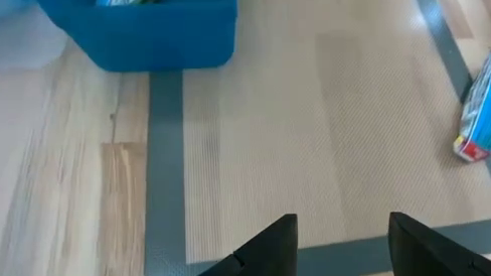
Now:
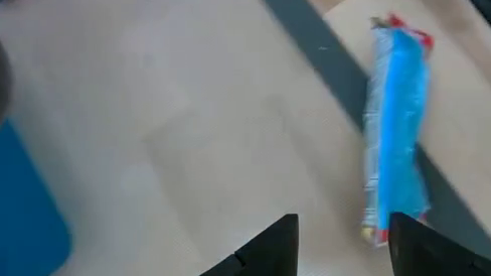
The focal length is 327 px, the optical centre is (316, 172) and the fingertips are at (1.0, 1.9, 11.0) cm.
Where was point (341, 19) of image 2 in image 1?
[464, 46]
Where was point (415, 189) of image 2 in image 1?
out of view
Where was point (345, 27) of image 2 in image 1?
[466, 51]
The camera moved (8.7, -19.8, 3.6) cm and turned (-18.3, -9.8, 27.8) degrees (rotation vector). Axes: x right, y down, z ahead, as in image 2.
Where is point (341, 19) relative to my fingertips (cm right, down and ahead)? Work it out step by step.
Match in image 1: (464, 46)
Lens distortion: small
Corrected for the turn = (464, 46) rotated by (18.3, 9.8, -27.8) degrees = (448, -212)
Parallax in y = -212 - 19 = -231 px
Pixels from centre = -212 - 172 = -384 px
Depth = (focal length × move down - pixels from centre × move ahead) / parallax = (327 × (-19.8) - (-384) × 3.6) / (-231) = (-6474.6 - (-1382.4)) / (-231) = -5092.2 / (-231) = 22.0 cm
Right of the camera = (x - centre x) × depth / focal length = (341 - 316) × 22.0 / 327 = 1.7 cm
Down from the camera = (y - centre y) × depth / focal length = (19 - 172) × 22.0 / 327 = -10.3 cm
Offset = (right, down, depth) - fingertips = (1.7, -10.3, 22.0) - (1.0, 1.9, 11.0) = (0.7, -12.2, 11.0) cm
Between the fingers? no
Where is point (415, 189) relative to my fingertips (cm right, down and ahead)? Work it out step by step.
Match in image 1: out of view, so can't triangulate
Estimated depth ≈ 17.7 cm
Right of the camera = (x - centre x) × depth / focal length = (415 - 316) × 17.7 / 327 = 5.4 cm
Down from the camera = (y - centre y) × depth / focal length = (189 - 172) × 17.7 / 327 = 0.9 cm
Offset = (right, down, depth) - fingertips = (5.4, 0.9, 17.7) - (1.0, 1.9, 11.0) = (4.4, -1.0, 6.7) cm
Between the fingers? no
